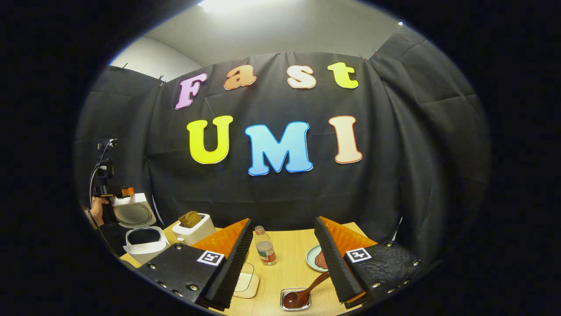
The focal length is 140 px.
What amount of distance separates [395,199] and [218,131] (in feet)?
3.91

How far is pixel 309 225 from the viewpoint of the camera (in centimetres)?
73.5

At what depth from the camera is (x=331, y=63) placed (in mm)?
782

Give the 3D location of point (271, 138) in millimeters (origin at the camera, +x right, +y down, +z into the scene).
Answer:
(-56, -138, 752)

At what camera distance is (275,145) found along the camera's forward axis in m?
0.75

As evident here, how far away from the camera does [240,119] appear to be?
0.76 metres

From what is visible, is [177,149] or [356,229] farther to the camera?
[177,149]

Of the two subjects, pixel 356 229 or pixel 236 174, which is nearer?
pixel 356 229

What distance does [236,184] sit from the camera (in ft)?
2.47

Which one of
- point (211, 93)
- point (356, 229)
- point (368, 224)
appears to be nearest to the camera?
point (356, 229)

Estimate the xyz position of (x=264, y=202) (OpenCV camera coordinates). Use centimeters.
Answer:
(-9.3, 25.8, 74.7)

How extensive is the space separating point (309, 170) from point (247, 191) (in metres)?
0.36

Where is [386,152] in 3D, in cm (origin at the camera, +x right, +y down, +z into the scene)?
(63.7, -6.2, 68.3)

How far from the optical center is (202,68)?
29.84 inches

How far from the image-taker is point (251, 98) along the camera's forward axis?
0.76 m

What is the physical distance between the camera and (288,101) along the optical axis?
2.490 feet

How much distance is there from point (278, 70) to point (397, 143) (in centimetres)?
95.9

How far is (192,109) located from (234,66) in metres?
0.48

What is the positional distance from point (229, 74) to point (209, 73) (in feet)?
0.60

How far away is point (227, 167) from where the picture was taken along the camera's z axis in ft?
2.47

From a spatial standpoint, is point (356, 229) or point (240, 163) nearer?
point (356, 229)

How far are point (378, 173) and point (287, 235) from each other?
0.64 metres

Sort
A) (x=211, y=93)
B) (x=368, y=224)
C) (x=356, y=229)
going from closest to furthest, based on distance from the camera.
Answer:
(x=356, y=229)
(x=368, y=224)
(x=211, y=93)
